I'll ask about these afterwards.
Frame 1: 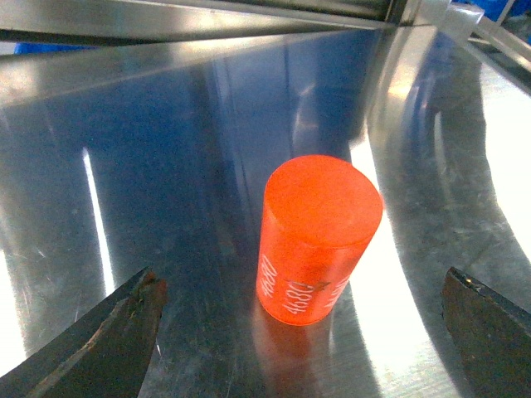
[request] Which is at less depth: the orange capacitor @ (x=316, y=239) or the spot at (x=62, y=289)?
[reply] orange capacitor @ (x=316, y=239)
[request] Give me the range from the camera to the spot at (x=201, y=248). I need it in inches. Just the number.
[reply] 8.4
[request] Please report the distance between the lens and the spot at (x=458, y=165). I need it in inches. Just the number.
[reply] 11.4
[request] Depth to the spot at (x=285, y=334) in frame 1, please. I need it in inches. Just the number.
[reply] 7.0
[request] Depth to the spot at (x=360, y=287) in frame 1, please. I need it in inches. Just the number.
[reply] 7.9
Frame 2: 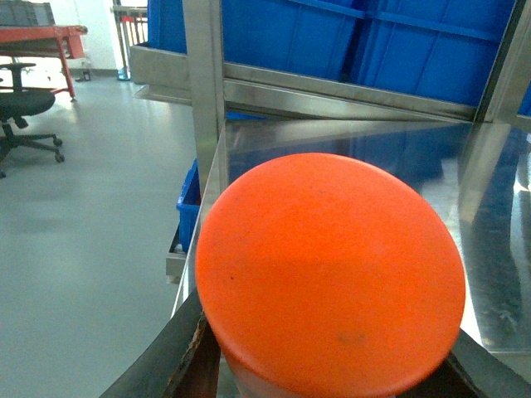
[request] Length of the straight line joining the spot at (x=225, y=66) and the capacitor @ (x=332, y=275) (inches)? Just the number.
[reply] 28.2
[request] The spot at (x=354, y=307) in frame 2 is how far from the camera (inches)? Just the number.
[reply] 2.4
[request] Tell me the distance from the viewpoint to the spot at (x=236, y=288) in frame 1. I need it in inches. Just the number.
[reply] 7.7
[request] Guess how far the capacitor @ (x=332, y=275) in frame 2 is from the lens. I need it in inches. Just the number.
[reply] 2.5
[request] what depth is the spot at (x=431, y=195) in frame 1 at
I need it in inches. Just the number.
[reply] 10.3
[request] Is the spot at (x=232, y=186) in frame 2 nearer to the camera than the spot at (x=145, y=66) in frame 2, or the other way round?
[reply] spot at (x=232, y=186) in frame 2
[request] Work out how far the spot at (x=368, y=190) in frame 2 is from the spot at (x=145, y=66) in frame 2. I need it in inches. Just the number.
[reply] 28.6
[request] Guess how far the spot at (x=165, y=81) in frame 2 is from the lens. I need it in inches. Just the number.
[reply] 27.2
